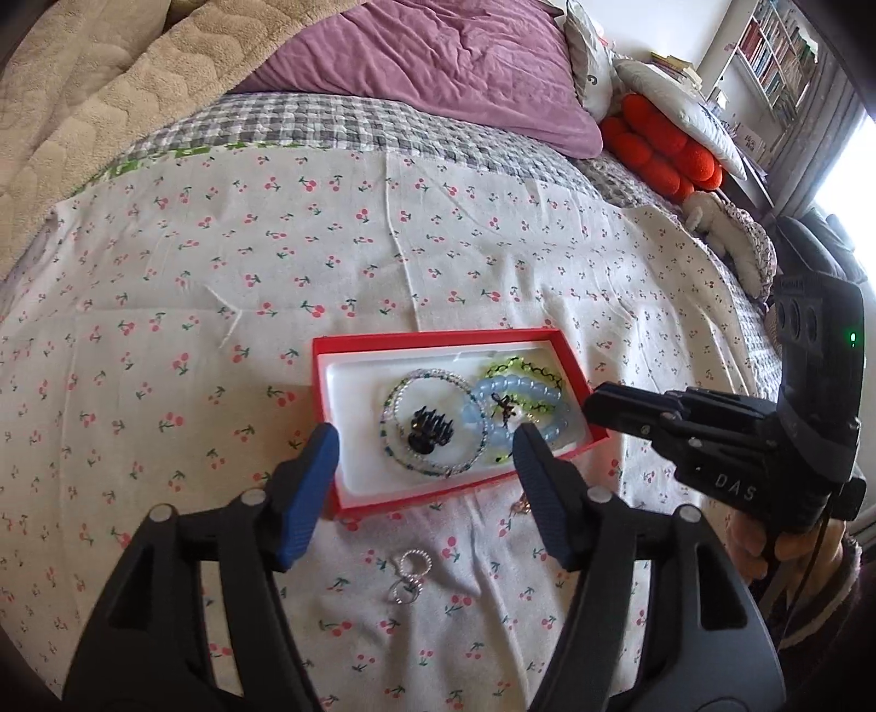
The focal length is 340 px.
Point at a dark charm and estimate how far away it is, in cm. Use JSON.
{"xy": [430, 431], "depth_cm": 17.2}
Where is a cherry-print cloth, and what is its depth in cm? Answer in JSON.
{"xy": [162, 313], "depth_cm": 19.7}
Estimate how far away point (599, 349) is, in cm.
31.6
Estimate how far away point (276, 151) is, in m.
0.277
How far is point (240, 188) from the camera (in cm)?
26.5
